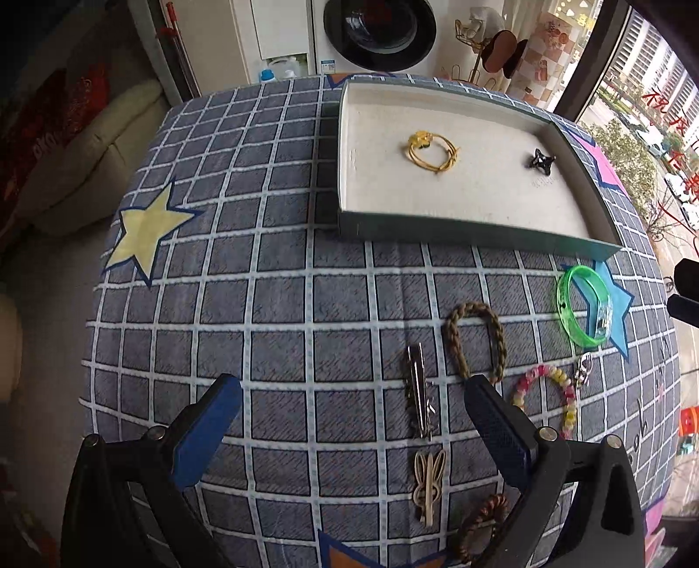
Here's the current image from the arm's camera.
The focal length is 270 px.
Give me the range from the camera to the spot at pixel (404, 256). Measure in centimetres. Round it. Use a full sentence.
The spot at pixel (404, 256) is at a depth of 19 centimetres.
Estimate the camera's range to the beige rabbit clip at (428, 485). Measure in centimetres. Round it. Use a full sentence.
Measured from the camera, the beige rabbit clip at (428, 485) is 14 centimetres away.
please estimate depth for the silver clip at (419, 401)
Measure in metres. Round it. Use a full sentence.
The silver clip at (419, 401) sits 0.15 metres from the camera.
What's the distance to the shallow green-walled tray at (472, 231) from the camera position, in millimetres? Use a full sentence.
The camera sees the shallow green-walled tray at (472, 231) at a depth of 177 millimetres.
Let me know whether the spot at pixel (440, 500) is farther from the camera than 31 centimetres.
No.
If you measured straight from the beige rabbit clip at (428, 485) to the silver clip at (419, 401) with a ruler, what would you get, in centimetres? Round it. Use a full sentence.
Measured point to point, the beige rabbit clip at (428, 485) and the silver clip at (419, 401) are 6 centimetres apart.
